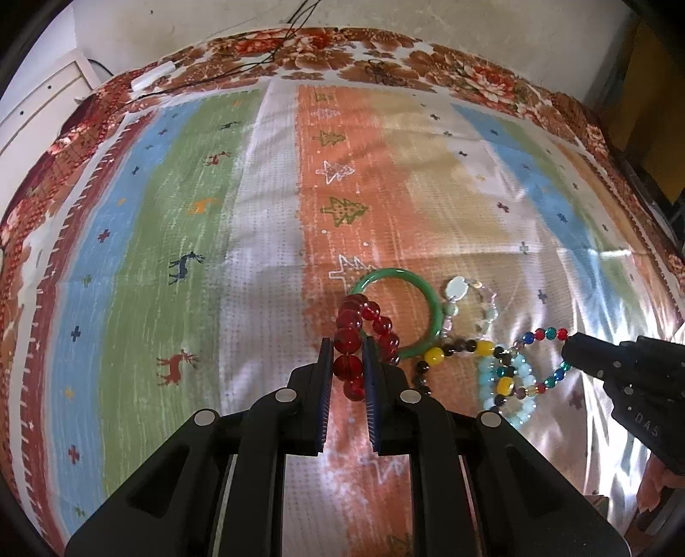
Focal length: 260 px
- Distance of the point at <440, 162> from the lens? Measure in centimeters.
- around 29.8 cm
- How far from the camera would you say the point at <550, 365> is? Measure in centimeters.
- around 17.9 cm
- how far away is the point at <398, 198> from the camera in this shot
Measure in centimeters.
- around 25.4 cm
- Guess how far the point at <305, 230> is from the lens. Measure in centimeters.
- around 22.3 cm
